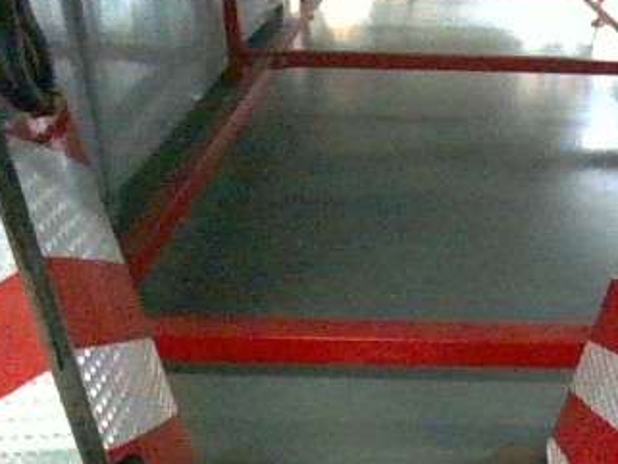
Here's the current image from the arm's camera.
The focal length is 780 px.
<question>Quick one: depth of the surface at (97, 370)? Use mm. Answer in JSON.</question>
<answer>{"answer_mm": 492}</answer>
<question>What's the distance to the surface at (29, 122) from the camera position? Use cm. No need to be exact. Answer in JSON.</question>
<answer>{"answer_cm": 46}</answer>
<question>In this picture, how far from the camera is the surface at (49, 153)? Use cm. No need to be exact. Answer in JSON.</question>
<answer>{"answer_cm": 47}</answer>
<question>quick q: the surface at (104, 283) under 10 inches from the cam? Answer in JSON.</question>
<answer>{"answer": false}</answer>
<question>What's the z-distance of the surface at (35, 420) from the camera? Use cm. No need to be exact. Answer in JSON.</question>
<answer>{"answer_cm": 47}</answer>
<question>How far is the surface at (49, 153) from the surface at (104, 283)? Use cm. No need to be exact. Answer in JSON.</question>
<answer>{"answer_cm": 9}</answer>
